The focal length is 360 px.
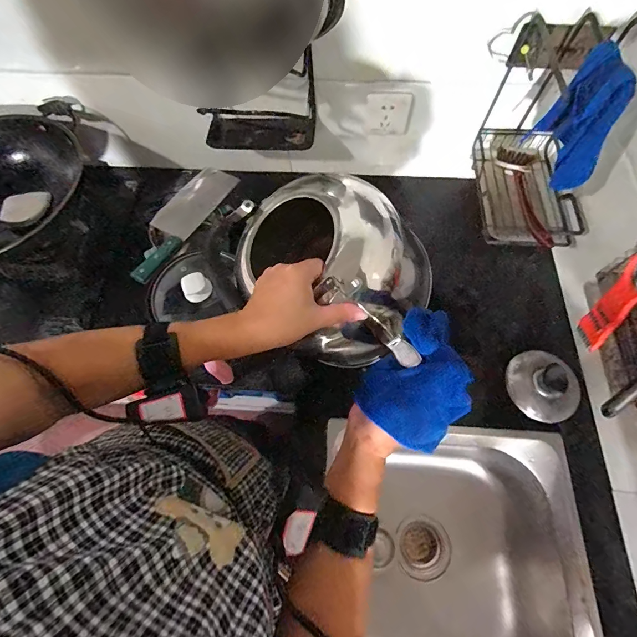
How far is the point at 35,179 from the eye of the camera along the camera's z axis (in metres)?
0.748

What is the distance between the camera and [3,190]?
2.467 ft

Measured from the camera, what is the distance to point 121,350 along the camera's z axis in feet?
1.095

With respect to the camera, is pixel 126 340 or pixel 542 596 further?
pixel 542 596

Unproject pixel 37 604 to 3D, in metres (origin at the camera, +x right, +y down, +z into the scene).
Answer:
(-0.141, 0.143, 0.191)

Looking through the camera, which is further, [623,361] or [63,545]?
[623,361]

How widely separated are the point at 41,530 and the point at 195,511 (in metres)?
0.106

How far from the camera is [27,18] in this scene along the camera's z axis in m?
0.585

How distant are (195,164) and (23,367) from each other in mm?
676

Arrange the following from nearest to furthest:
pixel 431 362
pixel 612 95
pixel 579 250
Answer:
pixel 431 362, pixel 612 95, pixel 579 250

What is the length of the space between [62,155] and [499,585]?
1197 millimetres

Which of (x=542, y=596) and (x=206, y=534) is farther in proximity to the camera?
(x=542, y=596)

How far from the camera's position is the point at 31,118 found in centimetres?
71.1

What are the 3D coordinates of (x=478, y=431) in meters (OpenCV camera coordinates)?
(0.273, 0.190, 0.610)

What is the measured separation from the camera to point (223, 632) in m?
0.239

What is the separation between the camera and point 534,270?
28.80 inches

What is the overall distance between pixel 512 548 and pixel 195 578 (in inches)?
25.32

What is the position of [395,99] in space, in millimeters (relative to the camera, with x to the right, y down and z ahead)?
(148, -419, 654)

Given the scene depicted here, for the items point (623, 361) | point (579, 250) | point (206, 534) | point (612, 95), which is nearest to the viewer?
point (206, 534)

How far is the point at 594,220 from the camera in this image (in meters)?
0.633

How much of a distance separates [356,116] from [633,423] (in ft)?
2.439

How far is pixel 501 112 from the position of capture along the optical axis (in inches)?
26.08

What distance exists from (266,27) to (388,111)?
0.287 metres
